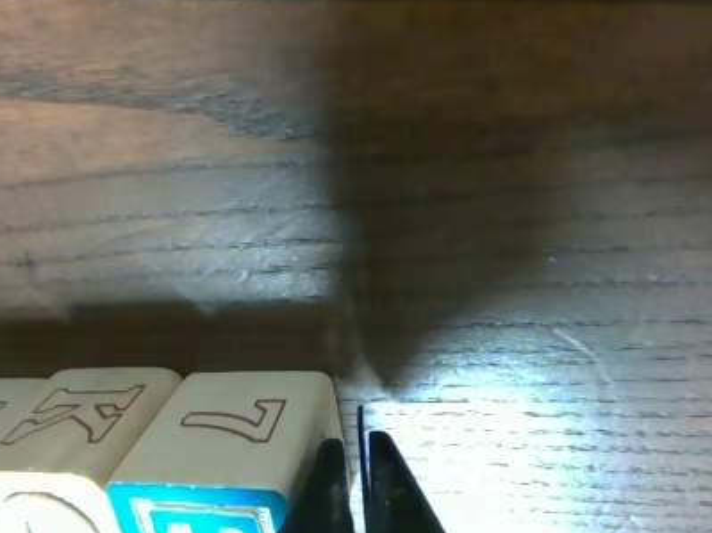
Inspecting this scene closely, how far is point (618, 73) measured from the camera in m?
0.08

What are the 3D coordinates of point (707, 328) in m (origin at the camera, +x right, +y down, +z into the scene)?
(0.055, 0.010, 0.092)

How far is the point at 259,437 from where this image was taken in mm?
91

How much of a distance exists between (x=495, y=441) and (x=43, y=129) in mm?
98

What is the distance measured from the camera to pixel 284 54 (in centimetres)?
8.7

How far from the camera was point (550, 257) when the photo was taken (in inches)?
3.62

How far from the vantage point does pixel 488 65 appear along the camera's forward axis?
3.25 inches

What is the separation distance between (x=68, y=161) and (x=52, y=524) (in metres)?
0.06

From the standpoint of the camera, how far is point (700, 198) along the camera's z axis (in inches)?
3.33

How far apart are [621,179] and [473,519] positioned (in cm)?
7.2

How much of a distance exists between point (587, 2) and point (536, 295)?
4.3 centimetres

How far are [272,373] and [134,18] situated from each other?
6.5cm

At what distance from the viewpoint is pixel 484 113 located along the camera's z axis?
8.5cm

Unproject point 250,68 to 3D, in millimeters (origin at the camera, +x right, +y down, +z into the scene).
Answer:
(-16, -30, 88)

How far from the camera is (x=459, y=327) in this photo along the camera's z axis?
9.9 centimetres

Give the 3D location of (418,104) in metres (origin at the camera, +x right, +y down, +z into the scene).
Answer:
(0.009, -0.024, 0.086)

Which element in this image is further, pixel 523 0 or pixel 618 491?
pixel 618 491

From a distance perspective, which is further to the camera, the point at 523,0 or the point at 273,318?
the point at 273,318

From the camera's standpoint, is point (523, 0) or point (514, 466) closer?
point (523, 0)

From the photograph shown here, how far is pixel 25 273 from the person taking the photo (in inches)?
4.38

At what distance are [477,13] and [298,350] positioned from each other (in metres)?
0.06
